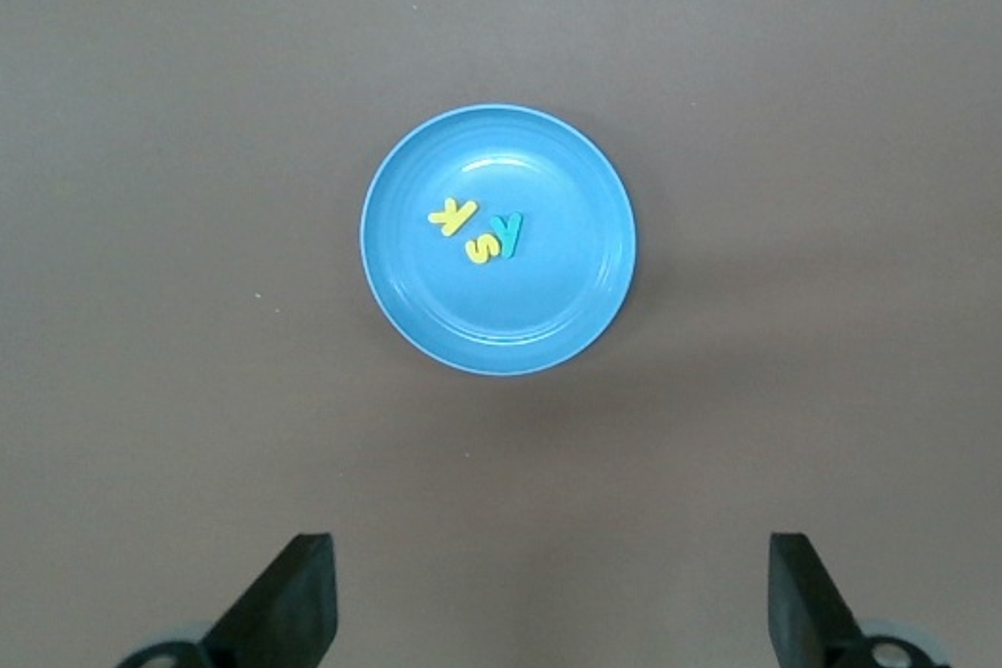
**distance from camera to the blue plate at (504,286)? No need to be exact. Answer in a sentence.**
The camera is separated from the blue plate at (504,286) by 22 inches.

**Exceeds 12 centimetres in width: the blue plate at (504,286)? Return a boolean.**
True

